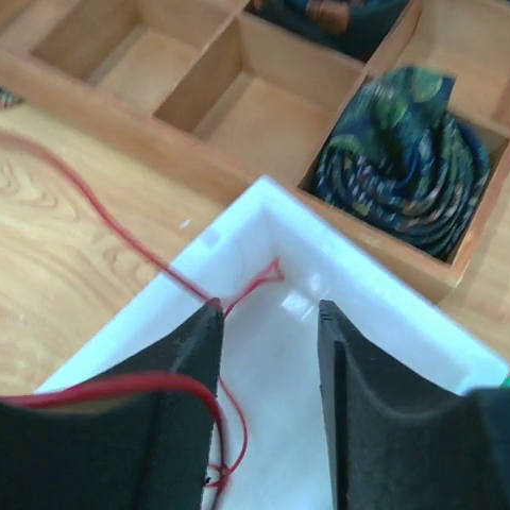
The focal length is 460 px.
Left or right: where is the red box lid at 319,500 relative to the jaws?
Red box lid not found
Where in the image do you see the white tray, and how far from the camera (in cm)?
375,287, 17.2 centimetres
